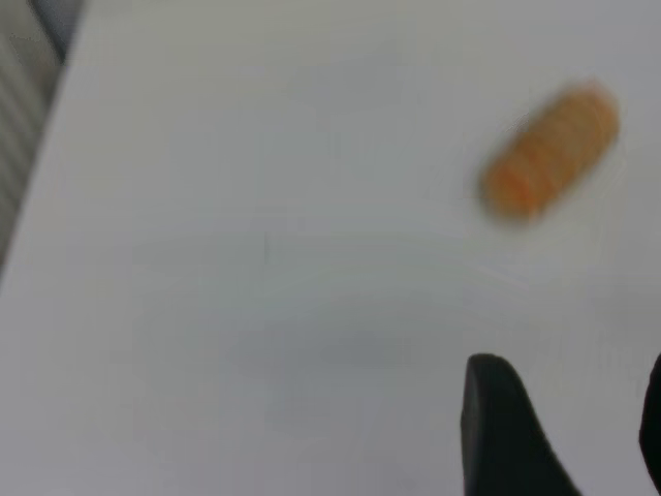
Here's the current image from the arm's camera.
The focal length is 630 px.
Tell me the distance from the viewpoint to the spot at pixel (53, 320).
49.5 centimetres
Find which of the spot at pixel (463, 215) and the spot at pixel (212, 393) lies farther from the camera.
the spot at pixel (463, 215)
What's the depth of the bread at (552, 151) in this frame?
50.7 centimetres
